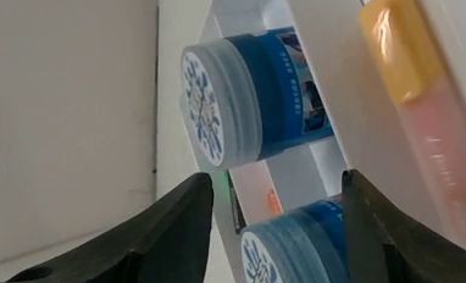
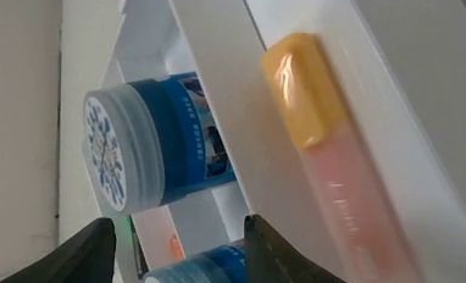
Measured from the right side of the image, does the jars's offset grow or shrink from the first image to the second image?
grow
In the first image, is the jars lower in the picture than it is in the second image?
no
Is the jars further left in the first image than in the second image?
no
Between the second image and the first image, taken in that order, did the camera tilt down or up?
down
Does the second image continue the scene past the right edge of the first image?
yes
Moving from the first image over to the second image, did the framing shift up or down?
up
